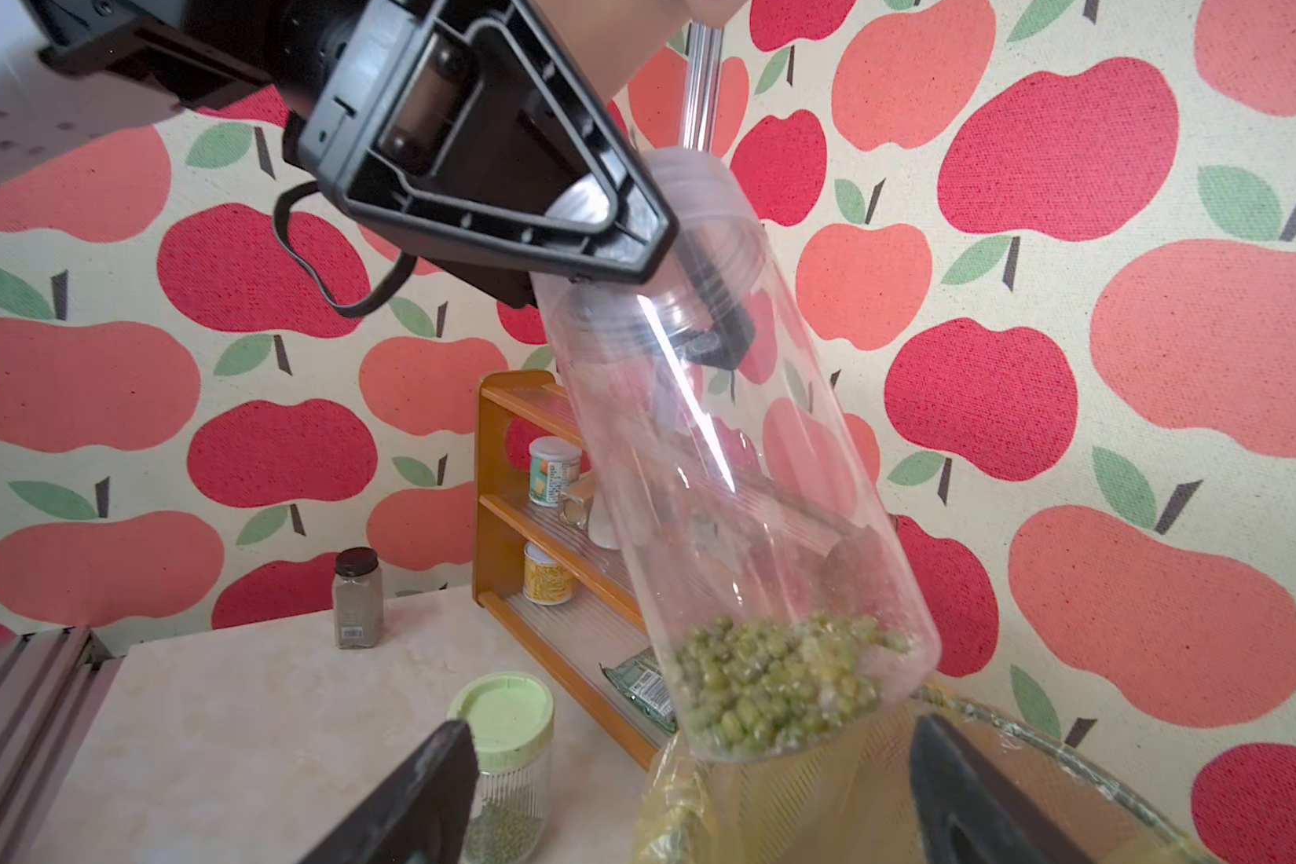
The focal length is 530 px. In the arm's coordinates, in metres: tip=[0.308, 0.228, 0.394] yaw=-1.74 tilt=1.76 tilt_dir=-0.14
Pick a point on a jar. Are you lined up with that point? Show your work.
Jar: pixel (507, 706)
Where the gripper would land if lowered straight down: below the picture
Offset right in the picture ≈ -0.108 m
Offset up in the picture ≈ 0.276 m
Picture right, in the arm's axes = (cos(yaw), sin(yaw)) = (cos(-1.74), sin(-1.74)) = (-0.168, -0.986)
Picture up, in the arm's axes = (-sin(yaw), cos(yaw)) = (0.986, -0.168)
Move = offset right * picture right + offset up * picture up = -0.108 * (-0.168, -0.986) + 0.276 * (0.986, -0.168) = (0.290, 0.060) m
New position = tip + move = (0.308, 0.228) + (0.290, 0.060) = (0.598, 0.288) m
Length of the move = sqrt(0.290^2 + 0.060^2) = 0.296 m
Lined up (within 0.02 m)? 0.296 >= 0.02, so no
